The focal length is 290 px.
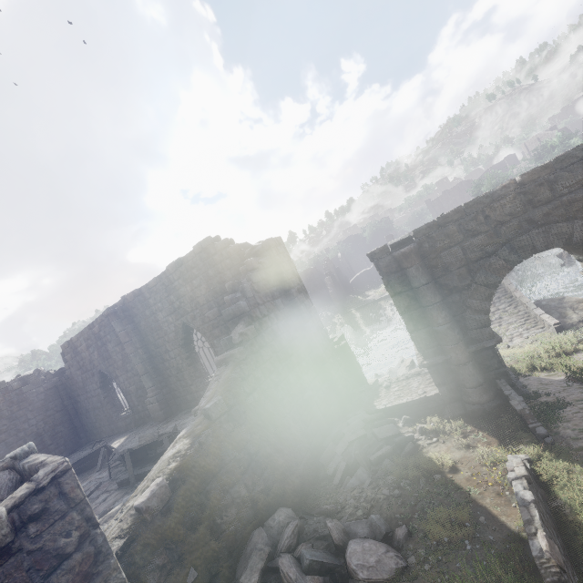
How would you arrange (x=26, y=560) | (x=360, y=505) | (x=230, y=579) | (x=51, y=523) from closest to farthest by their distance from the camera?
(x=26, y=560) → (x=51, y=523) → (x=230, y=579) → (x=360, y=505)

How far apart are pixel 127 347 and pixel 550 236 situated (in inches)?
714

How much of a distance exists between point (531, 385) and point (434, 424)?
10.0 feet

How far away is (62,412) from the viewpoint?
20234 mm

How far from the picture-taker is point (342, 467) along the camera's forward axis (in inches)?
314

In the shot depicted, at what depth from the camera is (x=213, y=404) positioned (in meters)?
6.77

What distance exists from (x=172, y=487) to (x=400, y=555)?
13.6ft

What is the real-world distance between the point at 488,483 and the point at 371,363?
64.0 feet

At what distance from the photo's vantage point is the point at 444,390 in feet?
29.3

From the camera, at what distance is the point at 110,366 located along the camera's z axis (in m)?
17.7

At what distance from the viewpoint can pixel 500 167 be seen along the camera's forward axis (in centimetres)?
7669

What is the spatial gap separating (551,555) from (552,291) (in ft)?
86.0

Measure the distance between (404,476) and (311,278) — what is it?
4717cm

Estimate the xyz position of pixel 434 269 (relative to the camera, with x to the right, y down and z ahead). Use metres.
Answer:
(4.15, -0.64, 8.42)

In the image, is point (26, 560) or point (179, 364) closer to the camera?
point (26, 560)

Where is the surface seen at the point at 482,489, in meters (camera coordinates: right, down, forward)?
(3.81, 3.96, 5.82)

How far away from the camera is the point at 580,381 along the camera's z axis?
7.79 m

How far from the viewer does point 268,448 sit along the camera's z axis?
7488mm

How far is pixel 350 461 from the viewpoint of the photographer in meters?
8.26

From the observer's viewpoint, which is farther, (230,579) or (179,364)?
(179,364)

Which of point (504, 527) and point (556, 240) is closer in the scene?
point (504, 527)

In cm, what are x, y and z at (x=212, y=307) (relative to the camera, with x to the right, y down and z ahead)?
(-365, 74, 1351)

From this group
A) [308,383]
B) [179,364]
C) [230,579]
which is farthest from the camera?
[179,364]
